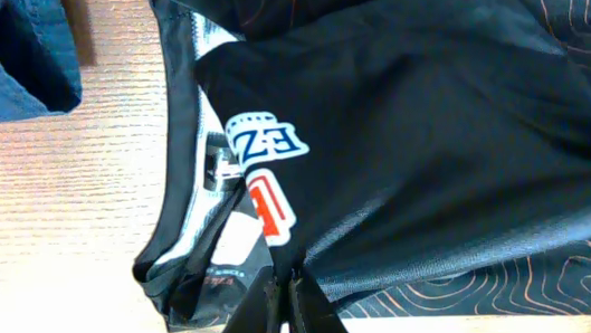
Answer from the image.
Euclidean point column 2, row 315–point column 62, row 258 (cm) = 6.8
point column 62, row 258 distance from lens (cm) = 22.9
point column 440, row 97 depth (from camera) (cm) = 19.3
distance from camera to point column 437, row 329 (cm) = 31.8
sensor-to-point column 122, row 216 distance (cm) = 22.1
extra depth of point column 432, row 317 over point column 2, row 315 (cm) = 6.8
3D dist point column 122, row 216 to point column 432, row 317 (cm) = 25.9
